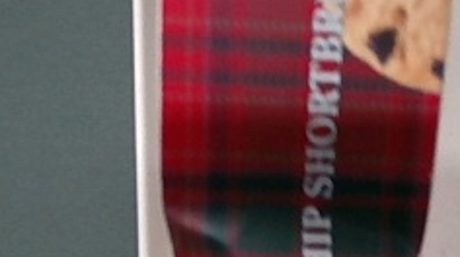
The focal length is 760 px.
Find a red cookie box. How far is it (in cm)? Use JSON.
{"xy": [301, 133], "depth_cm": 10.4}
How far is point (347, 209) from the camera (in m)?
0.106
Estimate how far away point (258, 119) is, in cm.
10.4
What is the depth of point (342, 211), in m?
0.106
